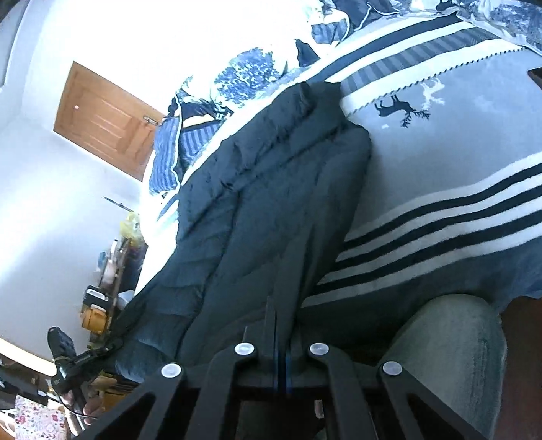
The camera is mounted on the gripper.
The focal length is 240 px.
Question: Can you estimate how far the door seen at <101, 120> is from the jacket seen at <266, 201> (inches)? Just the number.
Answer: 103.8

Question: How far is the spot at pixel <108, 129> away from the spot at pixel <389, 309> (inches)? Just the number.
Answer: 112.9

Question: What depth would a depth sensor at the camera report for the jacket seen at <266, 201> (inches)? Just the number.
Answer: 14.8

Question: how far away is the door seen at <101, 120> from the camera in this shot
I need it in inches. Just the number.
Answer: 75.3

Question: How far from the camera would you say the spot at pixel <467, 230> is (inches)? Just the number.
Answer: 7.0

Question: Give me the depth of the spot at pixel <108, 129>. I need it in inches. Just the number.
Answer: 79.4

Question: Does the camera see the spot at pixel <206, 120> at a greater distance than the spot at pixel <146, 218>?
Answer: No.

